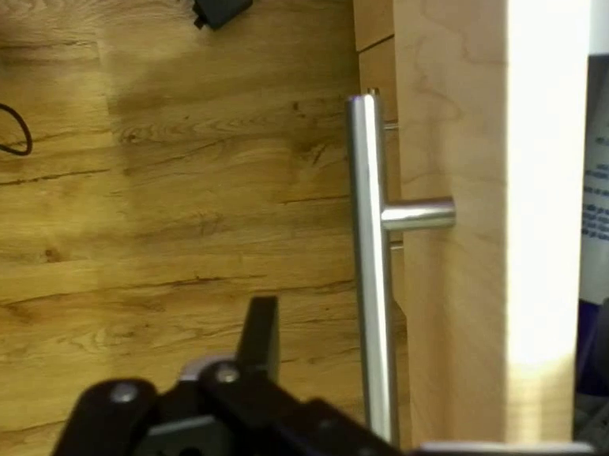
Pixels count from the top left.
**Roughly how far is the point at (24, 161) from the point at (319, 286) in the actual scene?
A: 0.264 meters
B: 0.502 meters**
B

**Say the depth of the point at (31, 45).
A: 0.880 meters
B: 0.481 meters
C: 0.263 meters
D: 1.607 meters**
A

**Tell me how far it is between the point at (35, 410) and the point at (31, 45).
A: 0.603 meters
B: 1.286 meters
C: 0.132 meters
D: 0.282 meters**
A

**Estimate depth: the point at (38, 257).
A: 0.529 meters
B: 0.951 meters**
B

